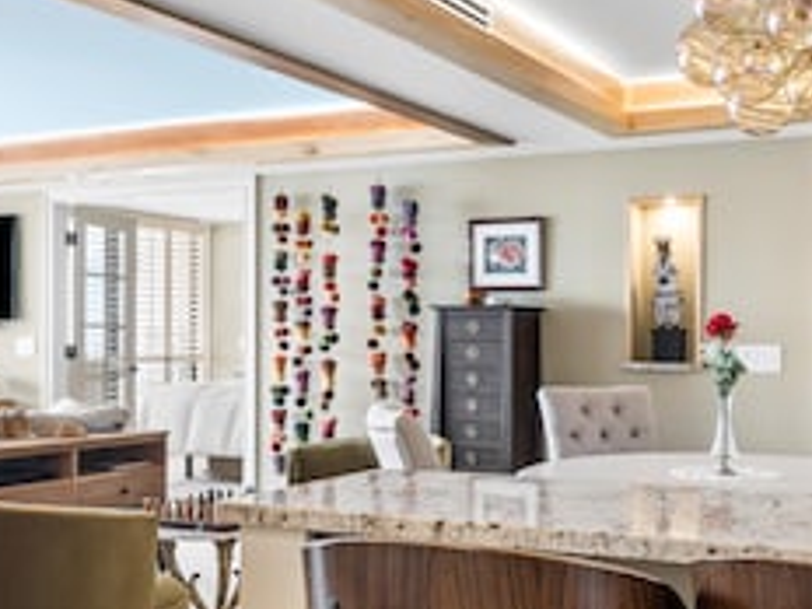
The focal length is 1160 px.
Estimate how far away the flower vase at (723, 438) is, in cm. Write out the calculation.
Edge pixels: (719, 393), (727, 477)
Physical size ≈ 29.0 cm
Size in pixels = sqrt((727 - 719)^2 + (477 - 393)^2) = 84 px
Distance from the camera = focal length * physical size / size in pixels = 1160 * 29.0 / 84 = 400.5 cm
